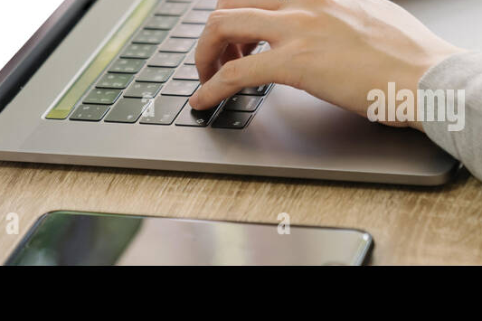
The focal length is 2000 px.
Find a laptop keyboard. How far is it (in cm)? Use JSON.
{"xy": [173, 42], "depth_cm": 111.0}
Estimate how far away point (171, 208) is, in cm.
96.2
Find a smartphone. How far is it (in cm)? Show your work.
Pixel: (181, 243)
Endpoints: (23, 240), (372, 247)
Size in the image = √((372 − 23)² + (247 − 240)²) = 349 px
True size ≈ 16.2 cm
Depth = focal length × true size / size in the image = 2000 × 16.2 / 349 = 92.8 cm
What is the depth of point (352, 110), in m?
1.002
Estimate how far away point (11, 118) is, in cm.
104.1
